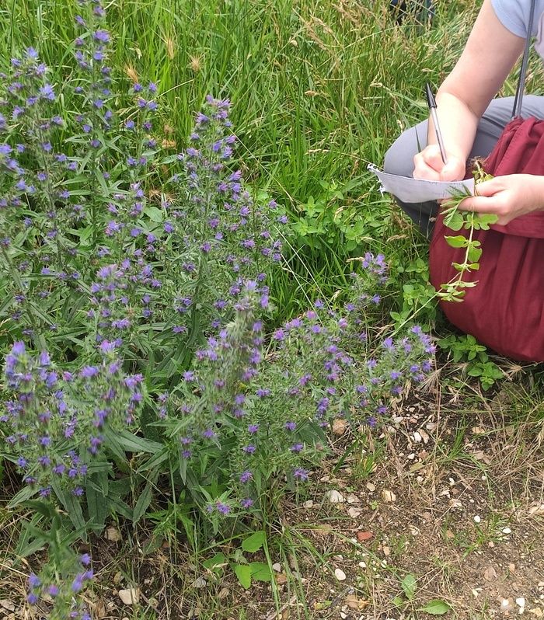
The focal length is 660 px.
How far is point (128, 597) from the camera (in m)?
2.021
